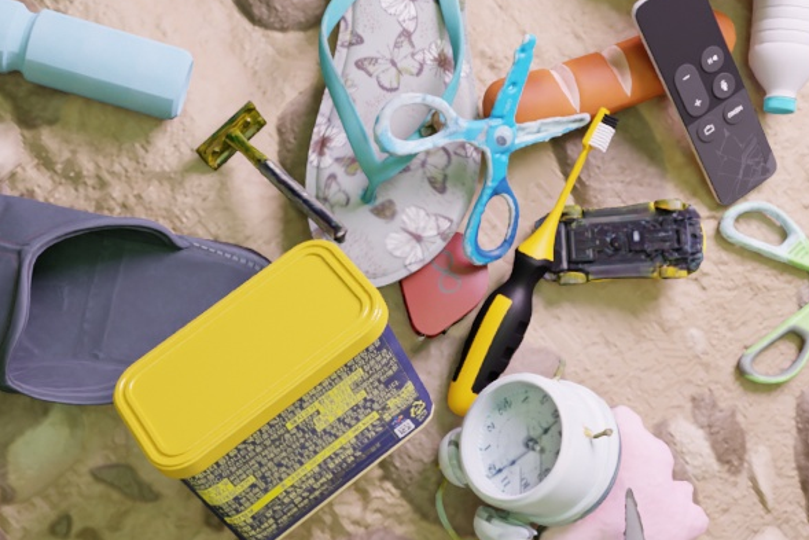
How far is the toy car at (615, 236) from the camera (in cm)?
75.3
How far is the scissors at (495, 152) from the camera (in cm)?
70.2
